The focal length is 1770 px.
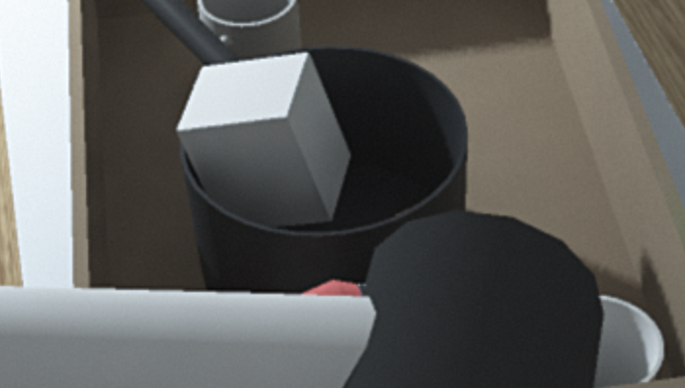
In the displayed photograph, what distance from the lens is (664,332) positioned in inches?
47.87

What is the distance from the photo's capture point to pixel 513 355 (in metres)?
0.702

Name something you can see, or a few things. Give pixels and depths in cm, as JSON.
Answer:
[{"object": "box", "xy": [267, 140], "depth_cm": 120.1}]

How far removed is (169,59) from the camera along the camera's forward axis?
1.491m

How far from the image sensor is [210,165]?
122.8cm

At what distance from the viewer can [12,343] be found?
0.753m

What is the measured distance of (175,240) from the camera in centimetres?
133.1

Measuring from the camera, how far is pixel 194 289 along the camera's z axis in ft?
4.239

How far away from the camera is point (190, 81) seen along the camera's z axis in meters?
1.468
